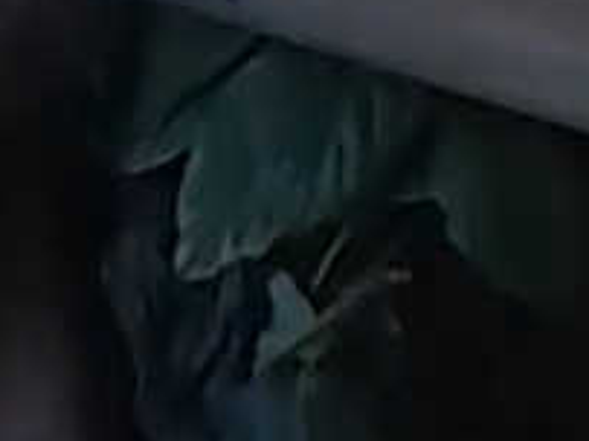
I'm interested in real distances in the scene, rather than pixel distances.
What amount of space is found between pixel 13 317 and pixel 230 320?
106 mm

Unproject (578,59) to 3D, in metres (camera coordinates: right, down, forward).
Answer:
(0.104, -0.059, 0.669)

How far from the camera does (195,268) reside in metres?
0.805

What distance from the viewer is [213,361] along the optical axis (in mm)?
764

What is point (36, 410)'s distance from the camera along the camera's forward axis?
79.9 cm

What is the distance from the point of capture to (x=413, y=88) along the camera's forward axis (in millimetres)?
794

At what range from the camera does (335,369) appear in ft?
2.324

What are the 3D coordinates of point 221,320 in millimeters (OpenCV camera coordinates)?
(-31, 42, 786)

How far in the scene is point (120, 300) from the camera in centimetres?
80.3

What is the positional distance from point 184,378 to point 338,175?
0.127 meters

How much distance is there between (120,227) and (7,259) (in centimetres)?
5.4

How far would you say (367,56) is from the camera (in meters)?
0.774

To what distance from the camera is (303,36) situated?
2.618 feet

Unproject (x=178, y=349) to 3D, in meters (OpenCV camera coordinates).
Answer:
(-0.048, 0.054, 0.776)

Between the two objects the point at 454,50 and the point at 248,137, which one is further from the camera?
the point at 248,137

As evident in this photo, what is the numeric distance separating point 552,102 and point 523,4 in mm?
55

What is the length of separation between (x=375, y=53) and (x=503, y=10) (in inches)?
2.69

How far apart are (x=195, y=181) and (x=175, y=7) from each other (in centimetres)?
7.8

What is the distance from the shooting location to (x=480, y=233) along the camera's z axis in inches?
33.78
